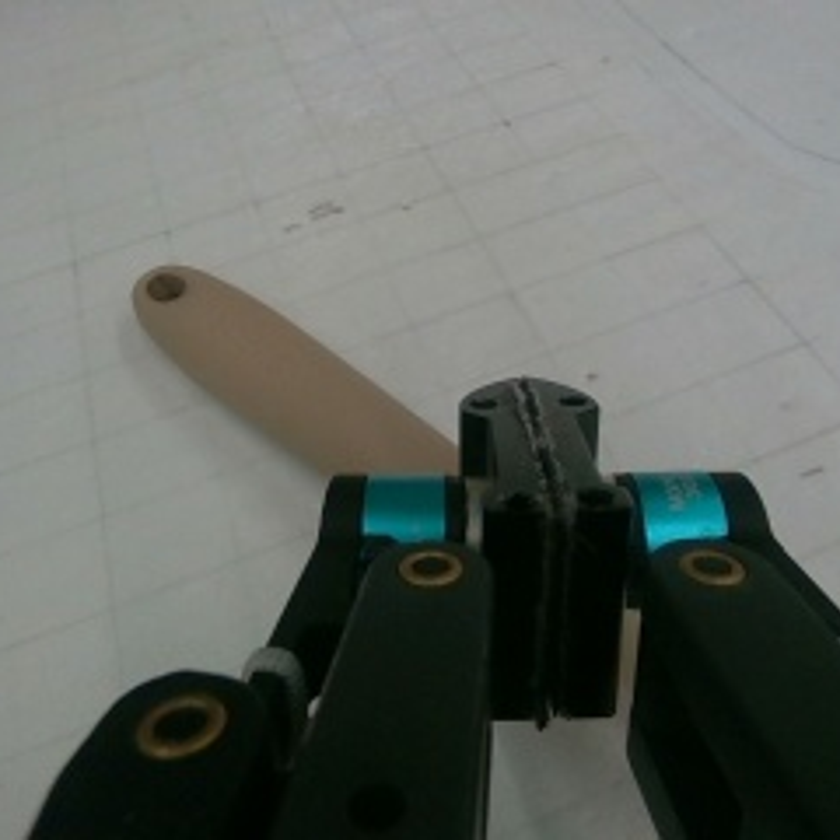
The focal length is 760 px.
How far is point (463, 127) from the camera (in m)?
0.202
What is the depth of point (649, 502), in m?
0.078
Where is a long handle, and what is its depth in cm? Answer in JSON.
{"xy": [250, 358], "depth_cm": 15.3}
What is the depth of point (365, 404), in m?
0.140
